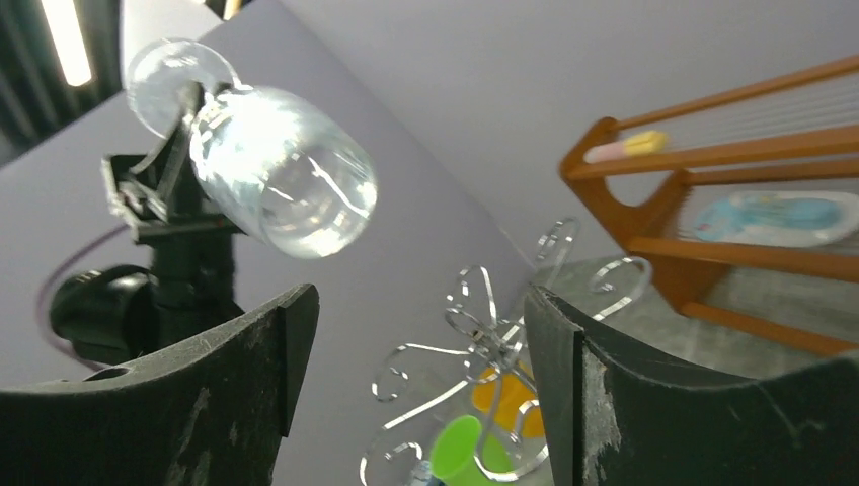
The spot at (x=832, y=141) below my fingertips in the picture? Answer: No
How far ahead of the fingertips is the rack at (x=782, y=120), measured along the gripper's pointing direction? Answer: ~20.3 cm
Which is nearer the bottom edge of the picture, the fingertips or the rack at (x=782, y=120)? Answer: The fingertips
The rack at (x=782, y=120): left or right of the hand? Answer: Right
